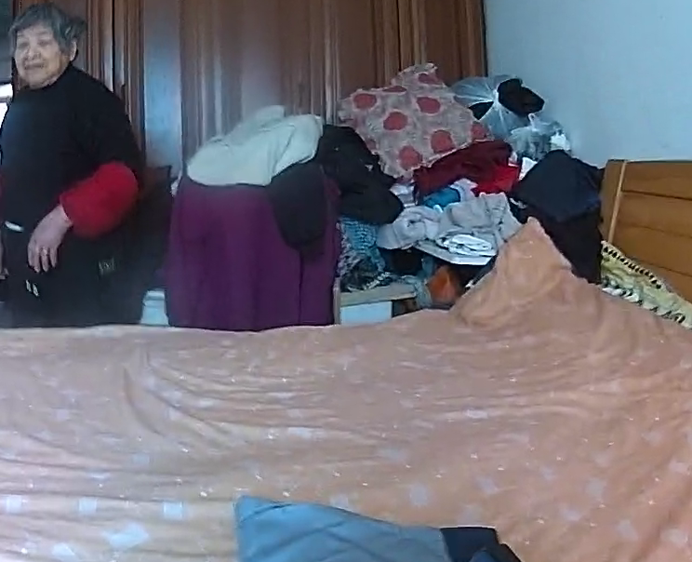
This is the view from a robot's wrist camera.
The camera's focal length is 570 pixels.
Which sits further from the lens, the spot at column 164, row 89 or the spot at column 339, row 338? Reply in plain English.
The spot at column 164, row 89, I'd say.
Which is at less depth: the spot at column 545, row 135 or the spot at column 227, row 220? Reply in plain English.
The spot at column 227, row 220, by the look of it.
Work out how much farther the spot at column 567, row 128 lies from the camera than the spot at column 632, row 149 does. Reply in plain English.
33 centimeters behind.
